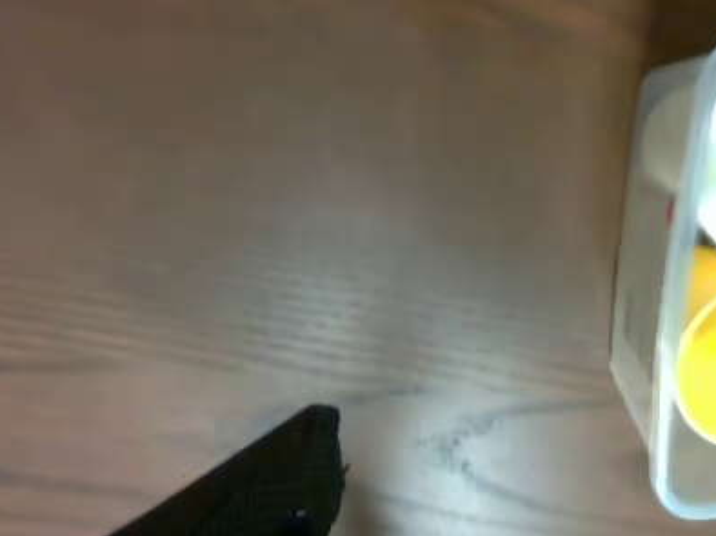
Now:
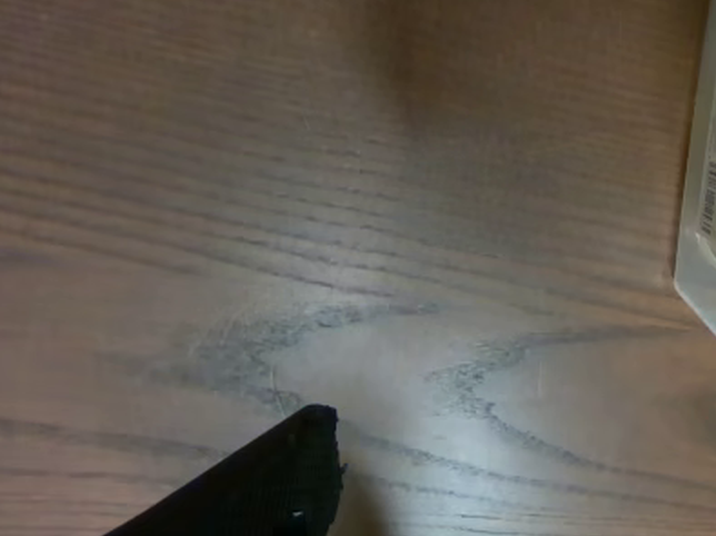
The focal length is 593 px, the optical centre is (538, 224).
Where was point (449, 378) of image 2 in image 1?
[433, 444]
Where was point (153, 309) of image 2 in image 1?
[201, 398]
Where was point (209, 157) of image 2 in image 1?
[245, 284]
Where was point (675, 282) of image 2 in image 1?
[611, 365]
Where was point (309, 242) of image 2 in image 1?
[322, 344]
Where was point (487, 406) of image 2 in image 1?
[464, 464]
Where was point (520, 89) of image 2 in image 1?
[486, 224]
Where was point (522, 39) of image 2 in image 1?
[486, 186]
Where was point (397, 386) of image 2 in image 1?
[391, 451]
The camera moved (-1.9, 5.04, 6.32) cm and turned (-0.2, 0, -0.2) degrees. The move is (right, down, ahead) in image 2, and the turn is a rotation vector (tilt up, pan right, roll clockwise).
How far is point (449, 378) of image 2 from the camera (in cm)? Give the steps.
Same point in image 1: (433, 444)
Lens distortion: small
Corrected for the turn = (433, 444) rotated by (0.2, 0, 0.2) degrees = (432, 441)
Shift in y = 441 − 378 = 63 px
Pixels from centre = 441 − 224 = 217 px
Depth = (focal length × move down − pixels from centre × move ahead) / shift = (593 × 5.04 − 217 × 6.32) / 63 = (2988.72 − 1371.44) / 63 = 1617.28 / 63 = 25.7 cm
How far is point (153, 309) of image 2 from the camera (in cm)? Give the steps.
Same point in image 1: (201, 398)
Lens distortion: small
Corrected for the turn = (201, 398) rotated by (0.2, 0, 0.2) degrees = (201, 395)
Shift in y = 395 − 309 = 86 px
Pixels from centre = 395 − 224 = 171 px
Depth = (focal length × move down − pixels from centre × move ahead) / shift = (593 × 5.04 − 171 × 6.32) / 86 = (2988.72 − 1080.72) / 86 = 1908 / 86 = 22.2 cm
